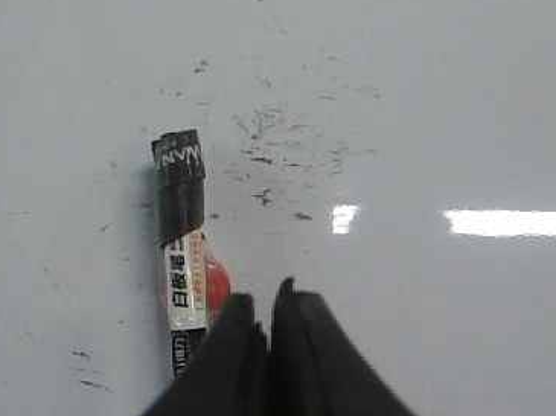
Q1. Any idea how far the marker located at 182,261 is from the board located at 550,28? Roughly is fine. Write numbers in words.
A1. Nineteen centimetres.

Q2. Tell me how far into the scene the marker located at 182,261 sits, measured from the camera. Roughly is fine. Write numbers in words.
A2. Thirty centimetres.

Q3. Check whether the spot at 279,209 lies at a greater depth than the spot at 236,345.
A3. Yes.

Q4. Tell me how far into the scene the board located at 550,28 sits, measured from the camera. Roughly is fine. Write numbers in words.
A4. Thirty-three centimetres.

